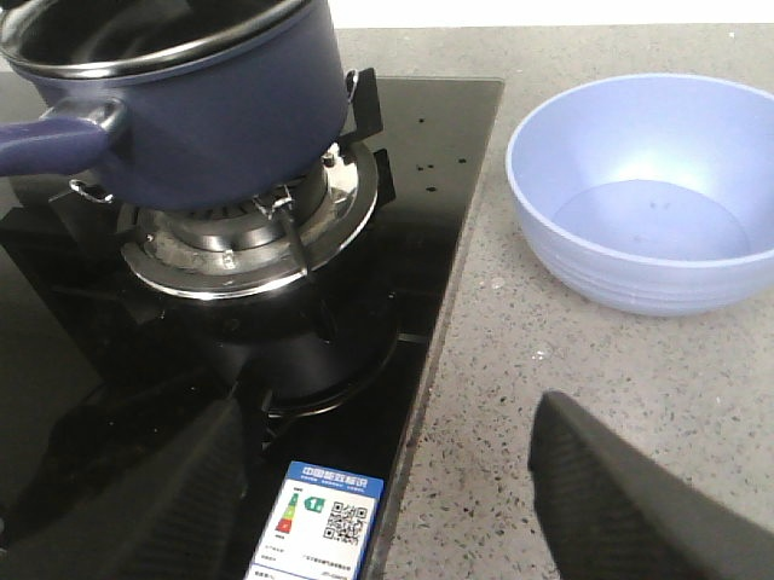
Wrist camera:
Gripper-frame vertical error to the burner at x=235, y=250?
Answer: down 0.043 m
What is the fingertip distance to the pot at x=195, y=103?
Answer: 0.213 m
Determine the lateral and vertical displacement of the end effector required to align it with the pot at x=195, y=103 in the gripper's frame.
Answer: left 0.088 m, up 0.050 m
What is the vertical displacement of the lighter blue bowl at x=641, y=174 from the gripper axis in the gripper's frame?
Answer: up 0.002 m
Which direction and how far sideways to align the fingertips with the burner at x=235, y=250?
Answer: left 0.094 m
